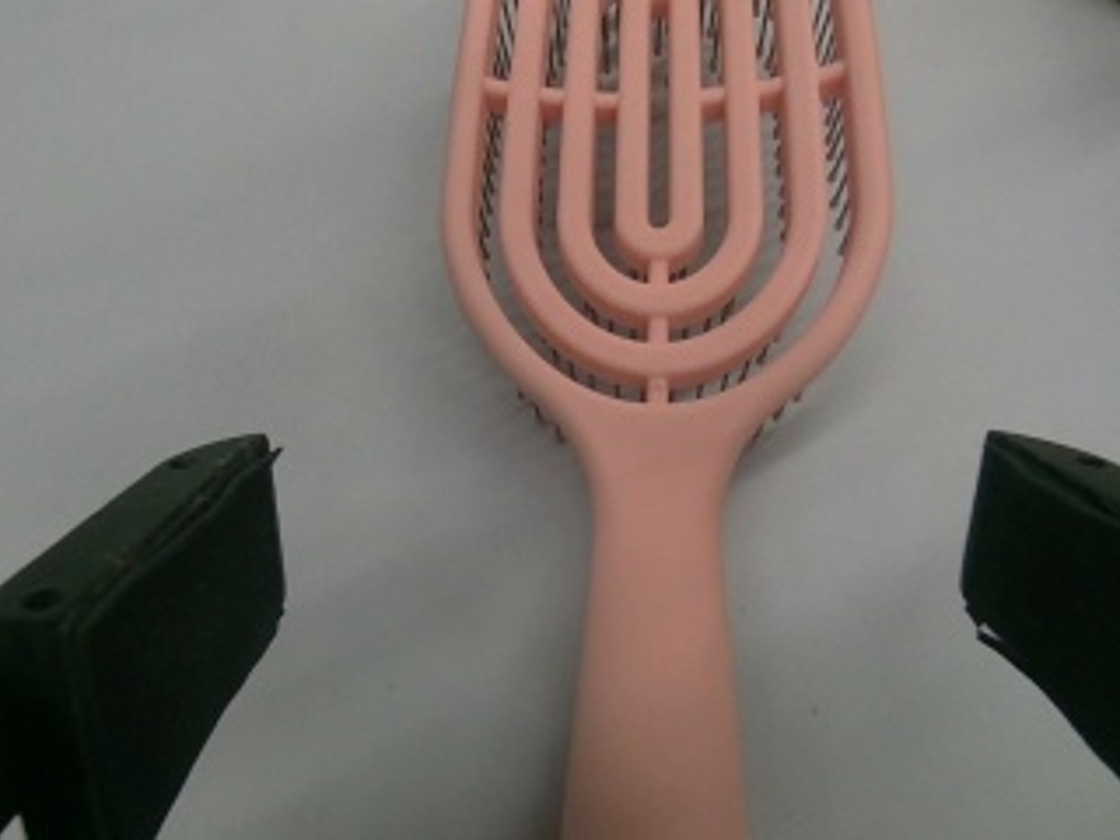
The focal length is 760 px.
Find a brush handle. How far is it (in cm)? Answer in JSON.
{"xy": [652, 754], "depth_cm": 9.7}
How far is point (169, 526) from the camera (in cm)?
7.1
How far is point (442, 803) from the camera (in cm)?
12.3
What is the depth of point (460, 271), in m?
0.12
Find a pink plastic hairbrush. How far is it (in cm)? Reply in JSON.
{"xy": [670, 201], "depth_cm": 13.0}
